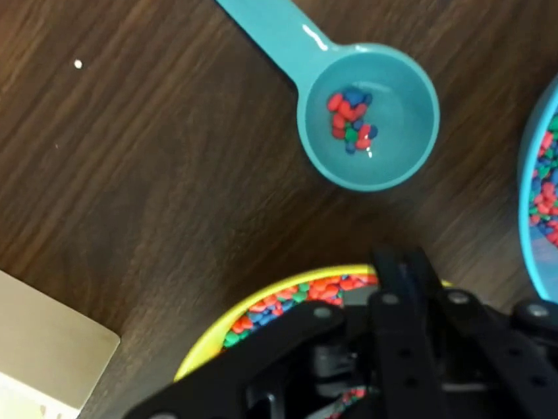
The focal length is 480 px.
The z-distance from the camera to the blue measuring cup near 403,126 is 0.234 meters.
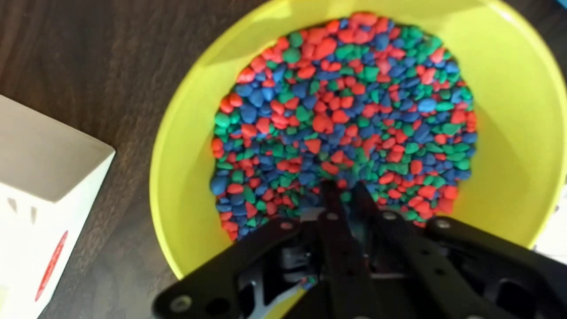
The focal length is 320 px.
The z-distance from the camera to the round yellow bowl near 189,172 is 0.152 meters.
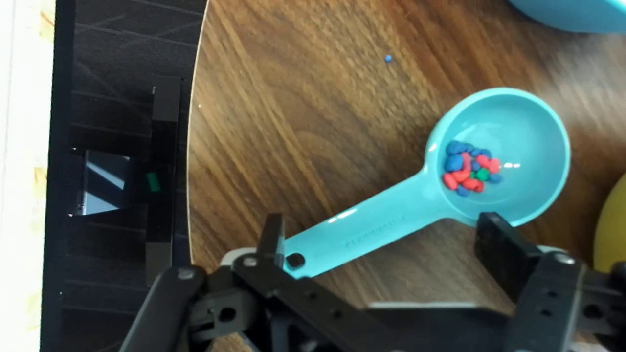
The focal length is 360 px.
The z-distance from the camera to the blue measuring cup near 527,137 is 0.176 meters.
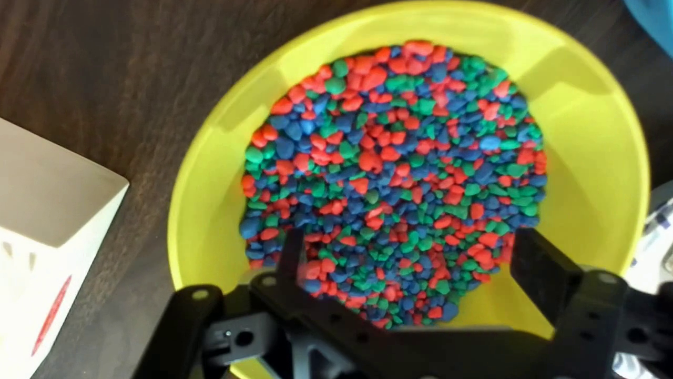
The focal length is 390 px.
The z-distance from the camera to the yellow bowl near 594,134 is 0.133 meters.
